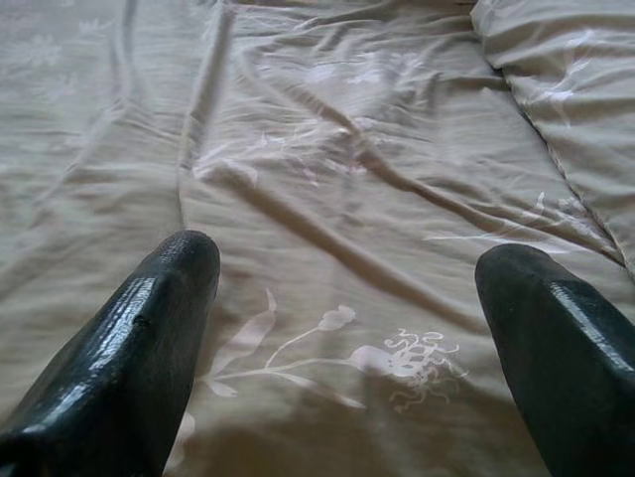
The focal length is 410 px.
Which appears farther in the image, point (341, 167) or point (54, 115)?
point (54, 115)

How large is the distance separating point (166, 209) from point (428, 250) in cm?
22.4

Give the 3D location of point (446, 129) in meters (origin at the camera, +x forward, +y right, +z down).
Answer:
(0.457, 0.149, -0.126)

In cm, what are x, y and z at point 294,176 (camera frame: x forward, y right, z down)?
(37.2, -2.2, -5.8)

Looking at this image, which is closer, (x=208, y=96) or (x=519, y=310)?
(x=519, y=310)

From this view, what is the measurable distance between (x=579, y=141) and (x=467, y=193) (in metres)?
0.109

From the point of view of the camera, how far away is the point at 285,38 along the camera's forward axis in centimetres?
59.7

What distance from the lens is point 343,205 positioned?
354 mm

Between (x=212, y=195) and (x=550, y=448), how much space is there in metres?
0.320

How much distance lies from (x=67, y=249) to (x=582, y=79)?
1.580ft

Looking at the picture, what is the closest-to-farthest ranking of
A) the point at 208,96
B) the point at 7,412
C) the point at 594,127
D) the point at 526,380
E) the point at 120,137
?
the point at 526,380
the point at 7,412
the point at 594,127
the point at 120,137
the point at 208,96

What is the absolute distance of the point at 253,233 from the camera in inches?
12.84

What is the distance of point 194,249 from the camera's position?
0.090 metres

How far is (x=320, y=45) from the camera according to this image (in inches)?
23.21

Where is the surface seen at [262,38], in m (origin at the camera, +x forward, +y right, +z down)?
(0.596, -0.083, -0.302)

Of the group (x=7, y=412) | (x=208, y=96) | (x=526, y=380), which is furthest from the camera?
(x=208, y=96)

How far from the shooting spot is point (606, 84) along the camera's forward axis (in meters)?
0.354

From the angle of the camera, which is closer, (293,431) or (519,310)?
(519,310)

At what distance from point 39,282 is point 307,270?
19.7 centimetres

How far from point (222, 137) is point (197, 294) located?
361 mm

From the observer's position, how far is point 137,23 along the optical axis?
606mm

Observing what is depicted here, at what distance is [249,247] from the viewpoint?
0.315m

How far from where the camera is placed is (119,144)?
405 millimetres
